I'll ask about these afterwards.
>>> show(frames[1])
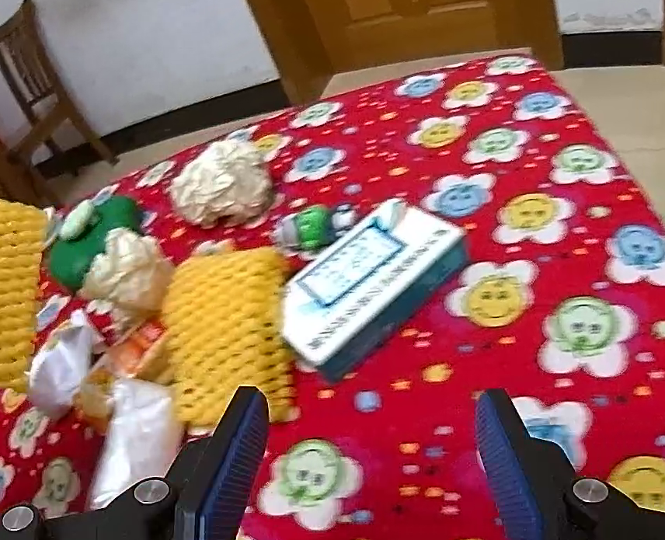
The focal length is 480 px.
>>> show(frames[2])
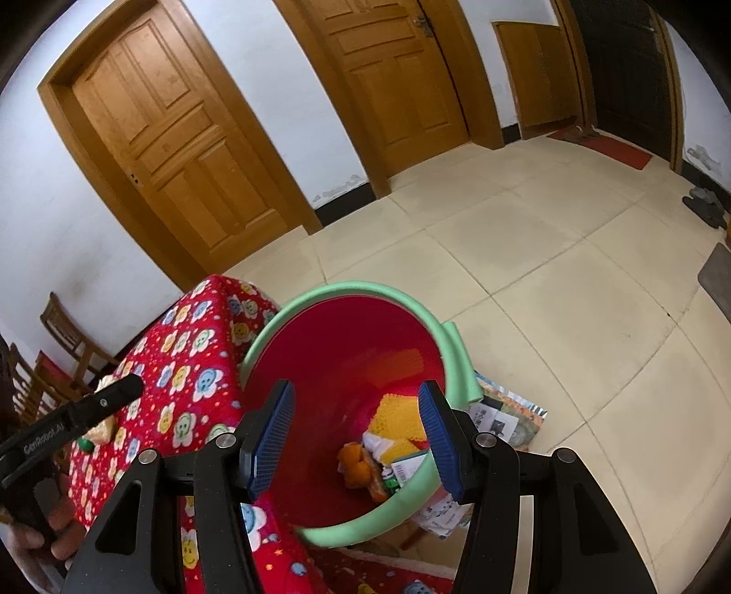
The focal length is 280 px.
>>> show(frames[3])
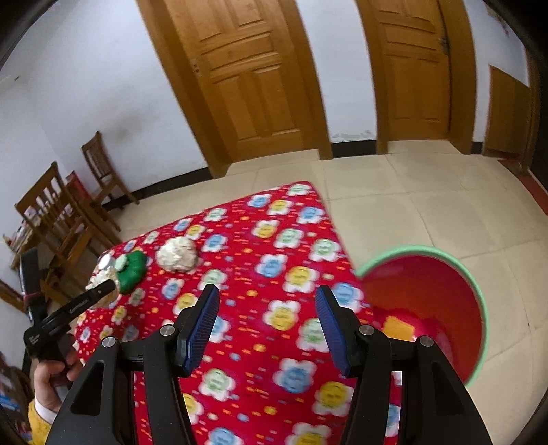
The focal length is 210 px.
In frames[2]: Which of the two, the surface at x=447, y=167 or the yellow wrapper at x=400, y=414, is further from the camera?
surface at x=447, y=167

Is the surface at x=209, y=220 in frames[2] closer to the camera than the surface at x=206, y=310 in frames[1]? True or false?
False.

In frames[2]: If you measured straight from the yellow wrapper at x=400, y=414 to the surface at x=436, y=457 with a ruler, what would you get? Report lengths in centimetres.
33.2

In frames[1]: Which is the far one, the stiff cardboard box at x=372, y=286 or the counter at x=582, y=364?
stiff cardboard box

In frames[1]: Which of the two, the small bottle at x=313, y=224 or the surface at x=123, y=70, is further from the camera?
surface at x=123, y=70

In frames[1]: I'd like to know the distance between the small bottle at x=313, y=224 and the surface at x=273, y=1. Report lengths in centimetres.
151.2

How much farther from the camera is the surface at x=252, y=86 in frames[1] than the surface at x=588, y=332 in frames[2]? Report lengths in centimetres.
110.6

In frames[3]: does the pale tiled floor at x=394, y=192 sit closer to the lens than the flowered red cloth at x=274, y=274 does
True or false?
False.

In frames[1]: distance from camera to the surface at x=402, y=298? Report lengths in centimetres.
20.2

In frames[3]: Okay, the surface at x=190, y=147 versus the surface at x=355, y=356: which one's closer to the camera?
surface at x=355, y=356

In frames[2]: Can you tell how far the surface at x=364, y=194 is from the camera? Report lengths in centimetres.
150.6

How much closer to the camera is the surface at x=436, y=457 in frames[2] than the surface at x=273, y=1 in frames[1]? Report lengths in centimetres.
137.6

